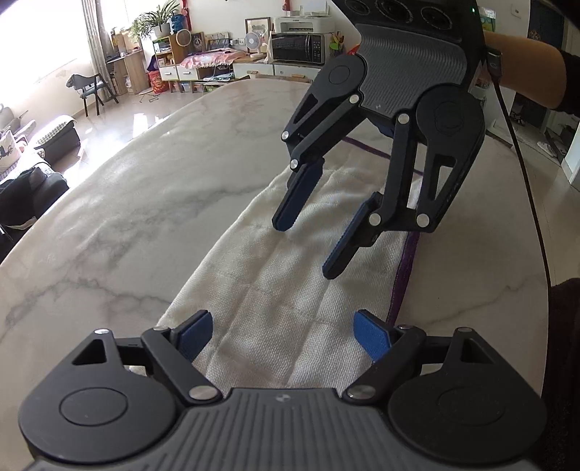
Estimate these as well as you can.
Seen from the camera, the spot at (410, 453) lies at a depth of 0.04 meters.
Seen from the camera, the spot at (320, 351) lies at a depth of 0.16 meters.
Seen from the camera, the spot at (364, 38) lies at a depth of 0.14 meters.
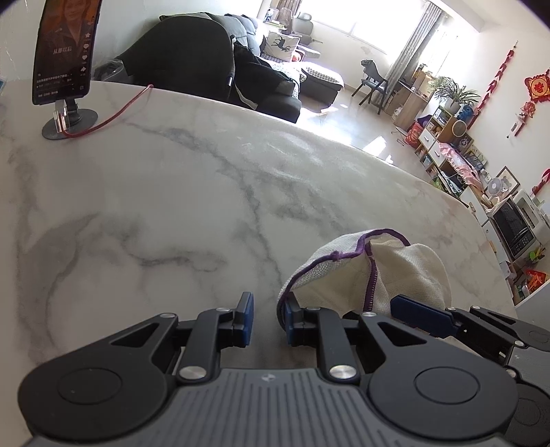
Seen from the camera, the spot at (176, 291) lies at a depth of 0.16 meters.
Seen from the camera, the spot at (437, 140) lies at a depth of 2.50 meters.
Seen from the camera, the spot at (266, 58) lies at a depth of 2.33 meters.
